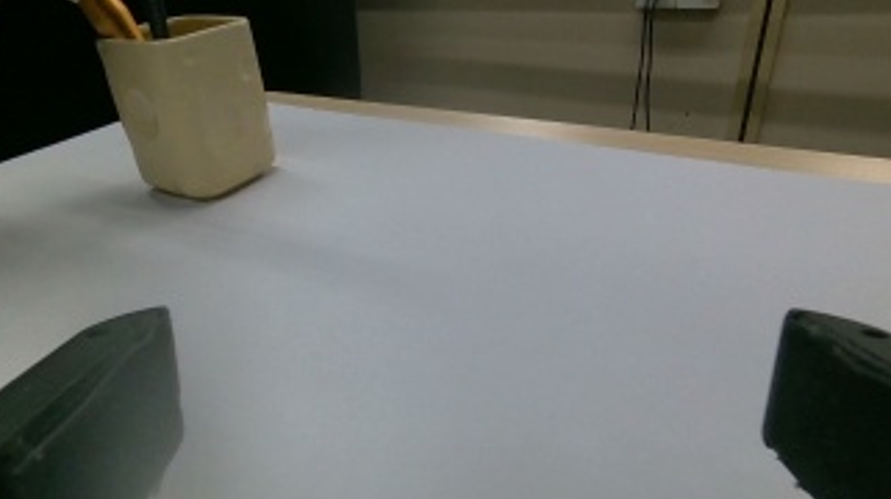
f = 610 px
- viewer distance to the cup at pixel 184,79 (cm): 37
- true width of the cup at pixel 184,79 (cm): 10
